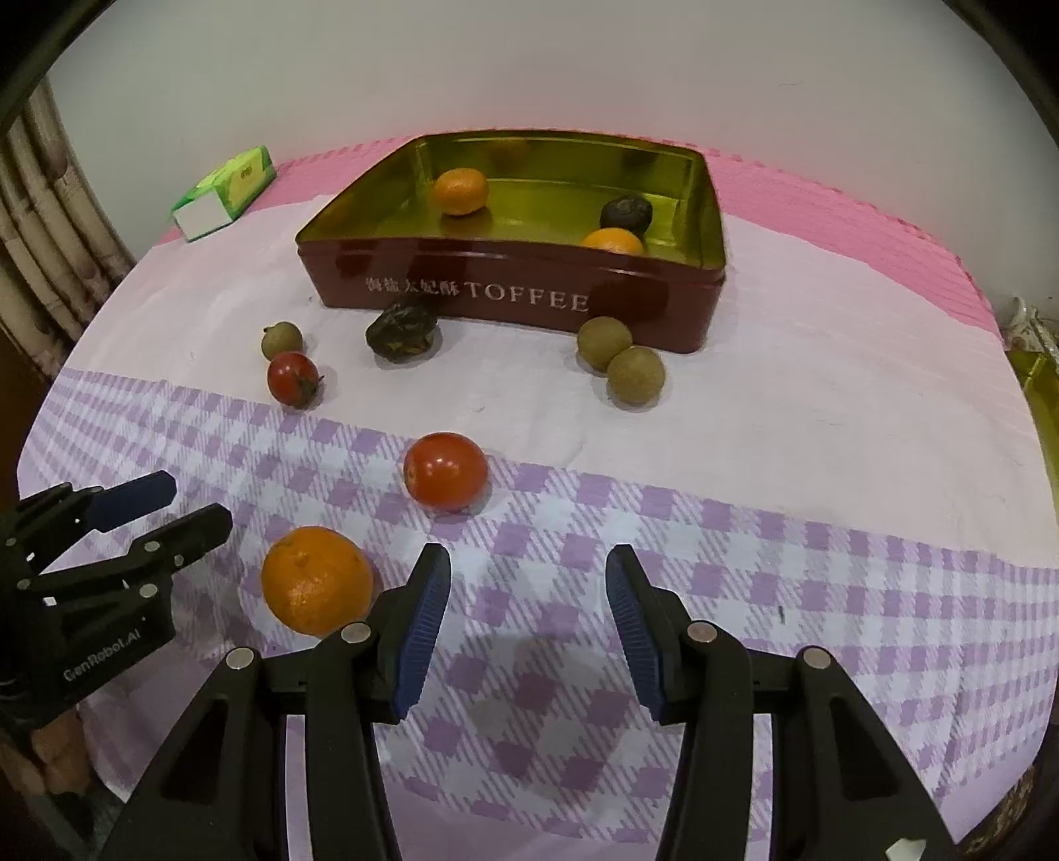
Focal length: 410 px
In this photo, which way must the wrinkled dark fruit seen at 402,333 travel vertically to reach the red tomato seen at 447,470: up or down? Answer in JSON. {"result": "down"}
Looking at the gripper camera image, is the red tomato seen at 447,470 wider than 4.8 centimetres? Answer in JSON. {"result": false}
